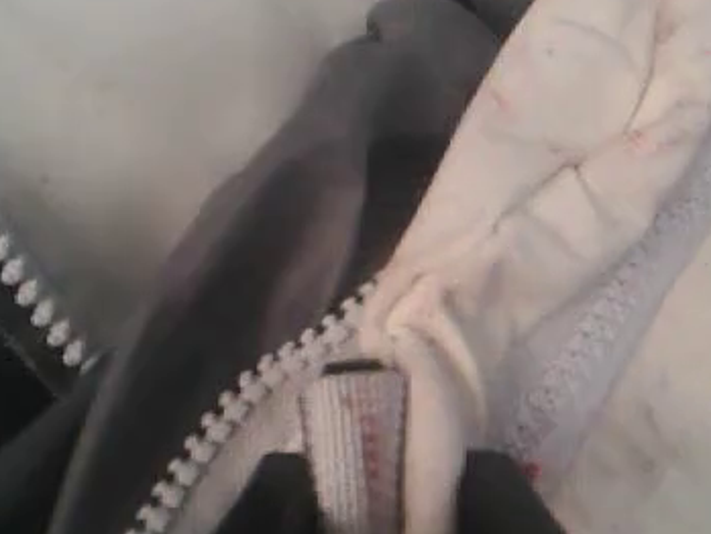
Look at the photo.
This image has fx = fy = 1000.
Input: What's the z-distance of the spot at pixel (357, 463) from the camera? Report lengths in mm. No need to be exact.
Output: 100 millimetres
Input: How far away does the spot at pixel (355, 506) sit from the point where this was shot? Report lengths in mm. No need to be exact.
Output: 98 millimetres
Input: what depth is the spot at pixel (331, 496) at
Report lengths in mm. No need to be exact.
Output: 98 millimetres
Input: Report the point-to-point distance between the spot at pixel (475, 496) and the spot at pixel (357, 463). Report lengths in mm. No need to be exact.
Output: 12 millimetres
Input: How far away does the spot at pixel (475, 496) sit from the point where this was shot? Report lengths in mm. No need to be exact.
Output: 95 millimetres
